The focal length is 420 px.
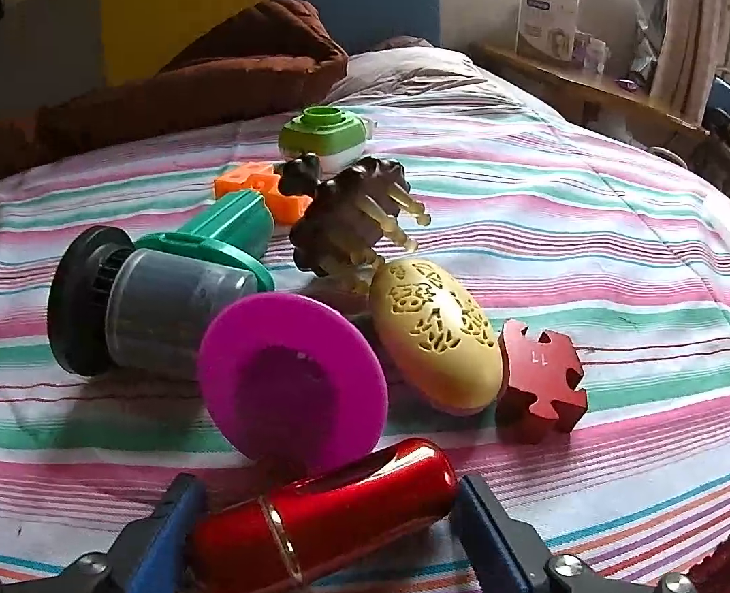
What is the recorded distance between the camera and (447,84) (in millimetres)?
517

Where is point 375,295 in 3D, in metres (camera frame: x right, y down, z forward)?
(0.004, -0.001, 0.164)

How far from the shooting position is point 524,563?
0.221ft

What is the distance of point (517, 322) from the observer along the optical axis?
161mm

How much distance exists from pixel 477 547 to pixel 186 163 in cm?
33.1

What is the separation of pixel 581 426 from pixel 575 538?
0.153 feet

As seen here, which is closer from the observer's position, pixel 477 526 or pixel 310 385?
pixel 477 526

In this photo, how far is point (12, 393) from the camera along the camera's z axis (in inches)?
5.17

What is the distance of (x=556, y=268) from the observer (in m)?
0.22

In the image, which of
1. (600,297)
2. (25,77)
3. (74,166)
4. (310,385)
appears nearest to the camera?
(310,385)

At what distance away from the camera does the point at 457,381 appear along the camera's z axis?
0.13 meters

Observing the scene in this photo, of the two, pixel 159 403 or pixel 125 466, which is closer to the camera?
pixel 125 466

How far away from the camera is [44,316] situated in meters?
0.17

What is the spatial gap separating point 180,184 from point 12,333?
0.16 metres

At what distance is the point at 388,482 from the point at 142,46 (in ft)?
3.25

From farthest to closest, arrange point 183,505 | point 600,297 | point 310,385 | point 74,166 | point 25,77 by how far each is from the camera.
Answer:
point 25,77
point 74,166
point 600,297
point 310,385
point 183,505

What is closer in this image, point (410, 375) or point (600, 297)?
point (410, 375)

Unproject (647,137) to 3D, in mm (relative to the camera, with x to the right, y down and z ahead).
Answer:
(723, -441, 843)

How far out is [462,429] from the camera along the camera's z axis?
13.7 cm

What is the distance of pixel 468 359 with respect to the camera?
131 millimetres

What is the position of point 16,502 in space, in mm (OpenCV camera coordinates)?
(-122, 67, 95)

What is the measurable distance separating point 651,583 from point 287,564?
11.9 centimetres
